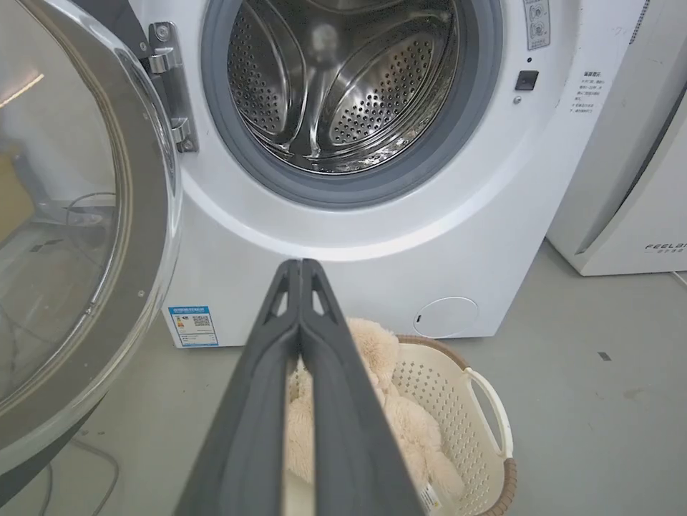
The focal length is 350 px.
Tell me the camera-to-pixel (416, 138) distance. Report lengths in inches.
19.3
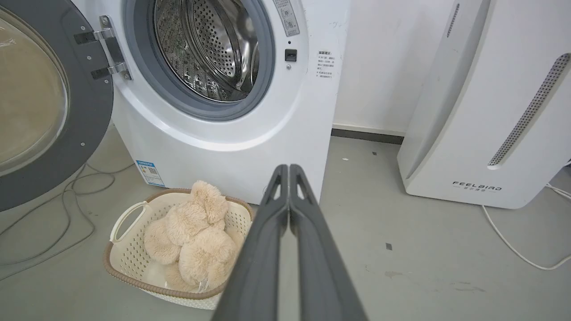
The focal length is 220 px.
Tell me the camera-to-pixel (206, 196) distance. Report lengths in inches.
21.0
